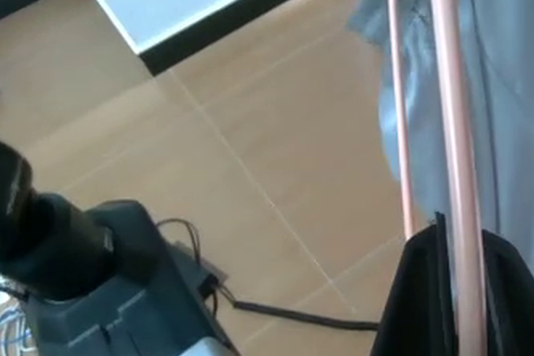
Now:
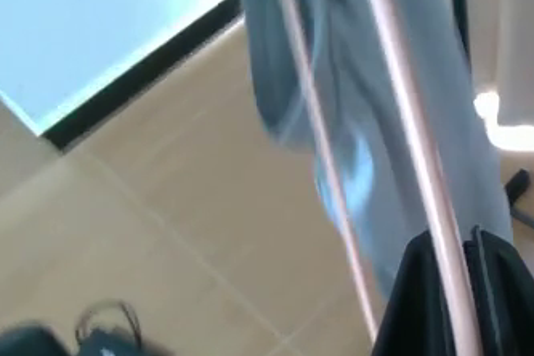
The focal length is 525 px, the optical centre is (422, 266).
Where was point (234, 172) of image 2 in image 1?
[310, 118]
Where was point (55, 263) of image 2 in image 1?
[133, 176]
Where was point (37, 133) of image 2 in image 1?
[136, 52]
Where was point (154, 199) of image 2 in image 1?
[232, 131]
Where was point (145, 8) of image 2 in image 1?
out of view
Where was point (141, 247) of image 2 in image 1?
[213, 174]
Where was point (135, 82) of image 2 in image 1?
[231, 20]
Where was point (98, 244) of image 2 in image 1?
[174, 164]
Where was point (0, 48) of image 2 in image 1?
out of view
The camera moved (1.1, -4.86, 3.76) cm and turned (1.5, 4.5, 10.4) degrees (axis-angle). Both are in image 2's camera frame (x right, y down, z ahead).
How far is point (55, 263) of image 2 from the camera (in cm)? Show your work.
Same point in image 1: (133, 176)
Lens distortion: too large to triangulate
Estimated depth ≈ 137.7 cm
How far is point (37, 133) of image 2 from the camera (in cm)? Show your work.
Same point in image 1: (136, 52)
Lens distortion: too large to triangulate
Estimated depth ≈ 160.0 cm
